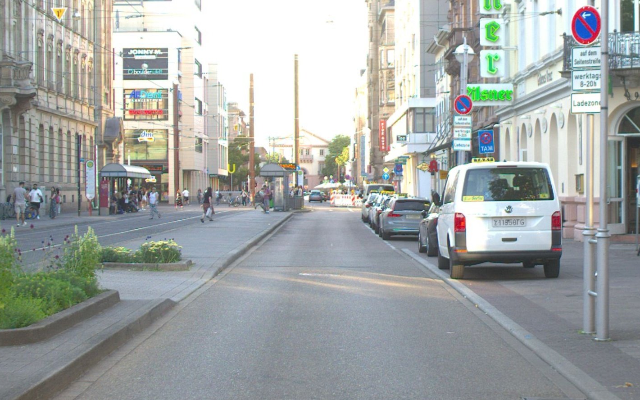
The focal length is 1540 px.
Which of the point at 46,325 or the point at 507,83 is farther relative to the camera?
the point at 507,83

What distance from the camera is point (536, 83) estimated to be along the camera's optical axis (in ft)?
178

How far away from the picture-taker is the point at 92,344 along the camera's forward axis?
13.4 metres

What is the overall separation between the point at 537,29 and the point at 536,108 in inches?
109

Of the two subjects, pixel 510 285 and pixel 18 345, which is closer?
pixel 18 345

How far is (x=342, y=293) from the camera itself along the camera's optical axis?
2190 cm

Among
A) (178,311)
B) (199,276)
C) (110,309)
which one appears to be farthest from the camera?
(199,276)

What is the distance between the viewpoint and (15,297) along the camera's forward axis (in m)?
14.8

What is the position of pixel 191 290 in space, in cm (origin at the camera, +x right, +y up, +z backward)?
(-186, -130, -2237)

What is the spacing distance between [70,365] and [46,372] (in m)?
0.49

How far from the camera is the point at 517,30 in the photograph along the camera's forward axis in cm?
5625

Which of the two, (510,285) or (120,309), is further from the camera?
(510,285)

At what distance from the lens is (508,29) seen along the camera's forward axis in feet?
184

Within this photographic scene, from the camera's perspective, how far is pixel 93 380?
39.4ft

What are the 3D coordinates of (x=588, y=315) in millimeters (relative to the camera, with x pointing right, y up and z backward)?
(3196, -1371, -18327)

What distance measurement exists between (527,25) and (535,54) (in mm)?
2295

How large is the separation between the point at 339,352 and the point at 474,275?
39.2ft

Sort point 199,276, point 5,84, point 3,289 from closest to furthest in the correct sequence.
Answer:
point 3,289 < point 199,276 < point 5,84

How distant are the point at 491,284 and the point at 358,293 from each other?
2630 mm

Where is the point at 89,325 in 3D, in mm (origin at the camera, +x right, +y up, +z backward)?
(-2248, -1209, -15080)

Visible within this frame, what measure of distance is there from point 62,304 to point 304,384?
444cm

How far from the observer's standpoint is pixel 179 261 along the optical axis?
2780 cm

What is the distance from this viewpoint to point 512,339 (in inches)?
629
